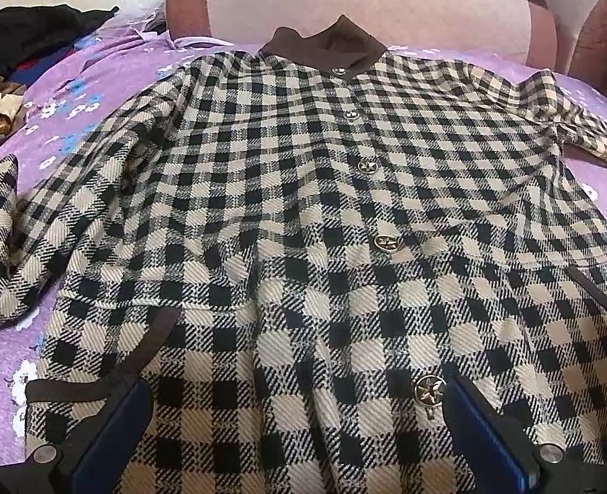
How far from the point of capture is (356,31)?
408 mm

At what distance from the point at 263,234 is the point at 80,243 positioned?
11.6 cm

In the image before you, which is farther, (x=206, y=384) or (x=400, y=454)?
(x=206, y=384)

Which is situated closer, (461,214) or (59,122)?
(461,214)

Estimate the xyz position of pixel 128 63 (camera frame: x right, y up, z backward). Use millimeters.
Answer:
(-294, 322, -478)

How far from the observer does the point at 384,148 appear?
275 mm

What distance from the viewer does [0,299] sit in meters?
0.151

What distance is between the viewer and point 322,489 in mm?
108

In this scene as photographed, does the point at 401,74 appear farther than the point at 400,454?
Yes

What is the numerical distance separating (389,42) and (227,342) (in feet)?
1.986

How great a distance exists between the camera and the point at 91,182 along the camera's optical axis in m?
0.198

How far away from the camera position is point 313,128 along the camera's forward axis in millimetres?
288

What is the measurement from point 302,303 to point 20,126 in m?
0.525

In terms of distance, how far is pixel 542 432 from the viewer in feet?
0.370

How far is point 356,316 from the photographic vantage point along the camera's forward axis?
0.158m

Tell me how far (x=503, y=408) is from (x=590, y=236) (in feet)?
0.605

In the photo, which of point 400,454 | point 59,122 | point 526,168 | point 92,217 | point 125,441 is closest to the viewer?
point 125,441

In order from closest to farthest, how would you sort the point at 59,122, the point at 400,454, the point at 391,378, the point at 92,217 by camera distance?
the point at 400,454 < the point at 391,378 < the point at 92,217 < the point at 59,122

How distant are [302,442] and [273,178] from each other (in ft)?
0.594

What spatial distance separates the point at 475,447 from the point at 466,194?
0.202 m

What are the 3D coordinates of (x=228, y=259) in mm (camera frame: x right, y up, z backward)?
(-43, -7, -196)

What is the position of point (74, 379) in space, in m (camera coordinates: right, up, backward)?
(-0.110, -0.061, -0.130)

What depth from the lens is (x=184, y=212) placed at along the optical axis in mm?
232
